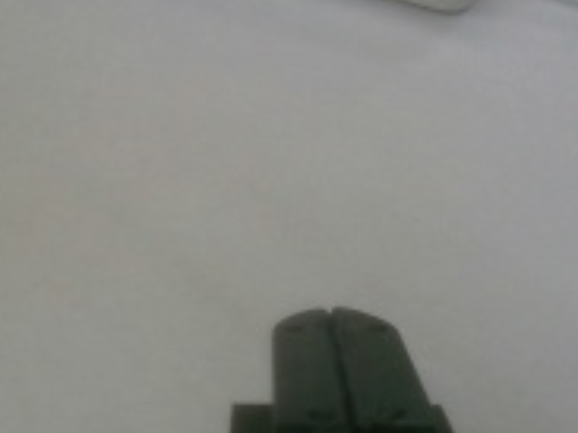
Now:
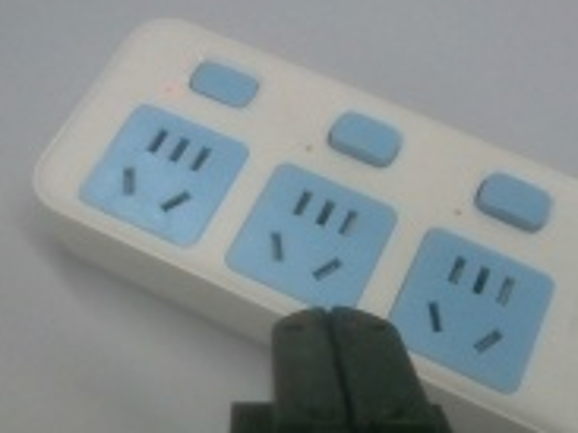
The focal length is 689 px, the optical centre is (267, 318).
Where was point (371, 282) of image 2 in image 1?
out of view
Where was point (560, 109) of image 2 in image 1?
out of view
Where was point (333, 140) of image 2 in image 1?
out of view
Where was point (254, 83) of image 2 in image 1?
out of view
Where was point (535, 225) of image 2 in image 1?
out of view
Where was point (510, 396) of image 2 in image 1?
out of view
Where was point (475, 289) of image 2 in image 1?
out of view
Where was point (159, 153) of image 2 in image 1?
out of view
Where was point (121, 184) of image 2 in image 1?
out of view
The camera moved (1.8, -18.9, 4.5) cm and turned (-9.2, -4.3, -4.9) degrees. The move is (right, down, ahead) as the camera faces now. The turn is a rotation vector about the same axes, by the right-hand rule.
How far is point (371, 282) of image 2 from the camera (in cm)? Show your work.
In image 1: out of view, so can't triangulate
Depth ≈ 17.0 cm
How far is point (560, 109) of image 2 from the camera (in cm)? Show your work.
In image 1: out of view, so can't triangulate
Depth ≈ 22.9 cm
